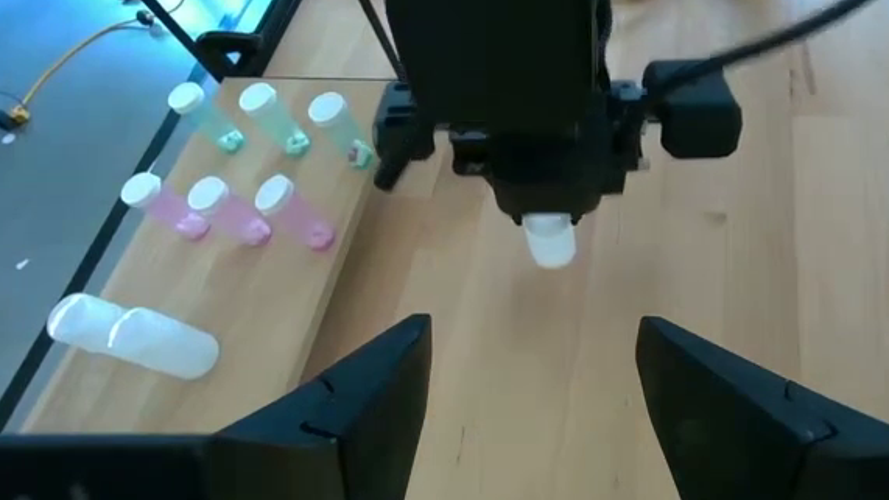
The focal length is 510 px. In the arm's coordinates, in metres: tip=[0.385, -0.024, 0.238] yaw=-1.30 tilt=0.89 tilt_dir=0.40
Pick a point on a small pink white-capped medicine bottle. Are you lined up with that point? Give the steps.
Small pink white-capped medicine bottle: at (231, 214)
Spot straight below the gripper: (572, 480)
Error right in the image: about -0.222 m
Error up in the image: about 0.169 m
Image right, in the arm's axes = (cos(yaw), sin(yaw)) = (cos(-1.30), sin(-1.30)) = (0.267, -0.964)
Image up, in the arm's axes = (-sin(yaw), cos(yaw)) = (0.964, 0.267)
Move = error right * image right + error up * image up = -0.222 * (0.267, -0.964) + 0.169 * (0.964, 0.267) = (0.104, 0.259) m
Target = tip + move = (0.385, -0.024) + (0.104, 0.259) = (0.489, 0.235) m
Distance to move = sqrt(0.104^2 + 0.259^2) = 0.279 m
Lined up (within 0.02 m)? 0.279 >= 0.02, so no
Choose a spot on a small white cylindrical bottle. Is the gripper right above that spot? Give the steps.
Small white cylindrical bottle: at (550, 229)
Spot straight below the gripper: (572, 480)
Error right in the image: about 0.000 m
Error up in the image: about 0.143 m
Image right, in the arm's axes = (cos(yaw), sin(yaw)) = (cos(-1.30), sin(-1.30)) = (0.267, -0.964)
Image up, in the arm's axes = (-sin(yaw), cos(yaw)) = (0.964, 0.267)
Move = error right * image right + error up * image up = 0.000 * (0.267, -0.964) + 0.143 * (0.964, 0.267) = (0.138, 0.038) m
Target = tip + move = (0.385, -0.024) + (0.138, 0.038) = (0.523, 0.014) m
Distance to move = sqrt(0.138^2 + 0.038^2) = 0.143 m
Lined up (within 0.02 m)? 0.143 >= 0.02, so no
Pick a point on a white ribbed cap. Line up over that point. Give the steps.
White ribbed cap: at (140, 189)
Spot straight below the gripper: (572, 480)
Error right in the image: about -0.284 m
Error up in the image: about 0.184 m
Image right, in the arm's axes = (cos(yaw), sin(yaw)) = (cos(-1.30), sin(-1.30)) = (0.267, -0.964)
Image up, in the arm's axes = (-sin(yaw), cos(yaw)) = (0.964, 0.267)
Move = error right * image right + error up * image up = -0.284 * (0.267, -0.964) + 0.184 * (0.964, 0.267) = (0.102, 0.323) m
Target = tip + move = (0.385, -0.024) + (0.102, 0.323) = (0.487, 0.299) m
Distance to move = sqrt(0.102^2 + 0.323^2) = 0.339 m
Lined up before moving (within 0.02 m)? 0.339 >= 0.02, so no
